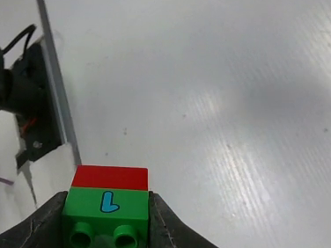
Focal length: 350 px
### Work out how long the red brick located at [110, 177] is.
Around 30mm, longest side.

